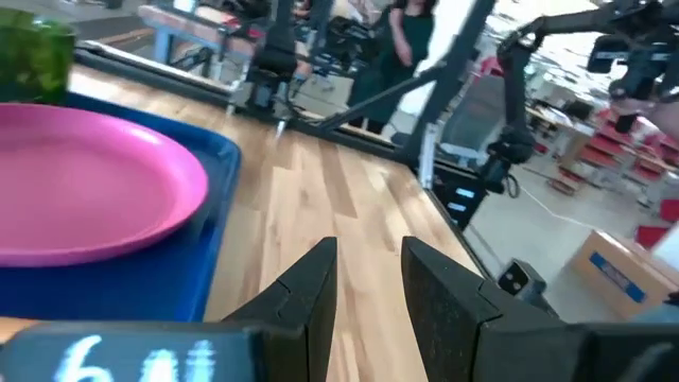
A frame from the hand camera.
How far must the jaws travel forward to reach the level of the plate at (104, 184)? Round it. Answer in a sentence. Along where the gripper points, the separation between its tips and the plate at (104, 184) is 24 cm.
Relative to the gripper, how far over to the left or right is the plate at (104, 184)? Round it. Answer in a sentence. Lining my fingers up with the plate at (104, 184) takes a sideways move of 26 cm to the left.
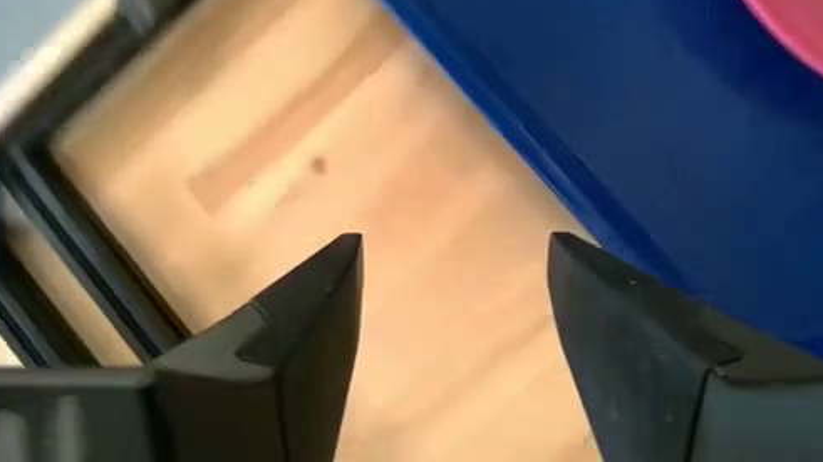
How far must the jaws travel forward to reach the level of the tray at (756, 186)? Round it. Answer in a sentence. Along where the gripper points, the separation between its tips and the tray at (756, 186) is 14 cm.
Relative to the gripper, how far over to the left or right is the tray at (756, 186)? Round it. Answer in a sentence. Lining my fingers up with the tray at (756, 186) takes a sideways move of 15 cm to the right.
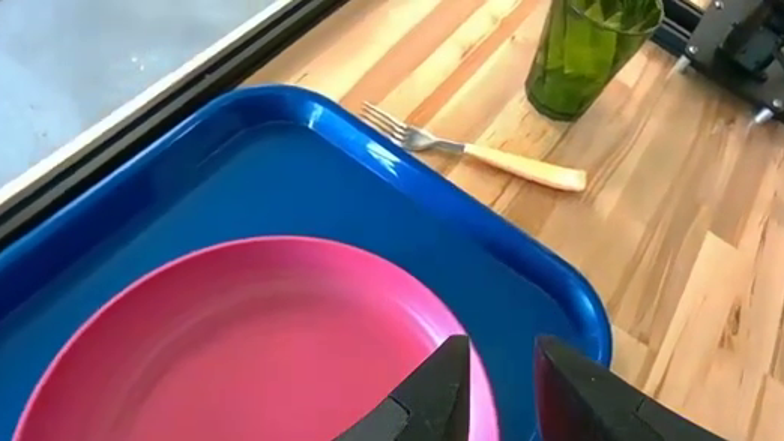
How far must the jaws travel forward to reach the level of the tray at (271, 165)? Round it. Answer in a sentence. Along where the gripper points, the separation between its tips and the tray at (271, 165) is 28 cm.
Relative to the gripper, how far over to the left or right is the tray at (271, 165)? Round it. Answer in a sentence. Lining my fingers up with the tray at (271, 165) takes a sideways move of 16 cm to the left.
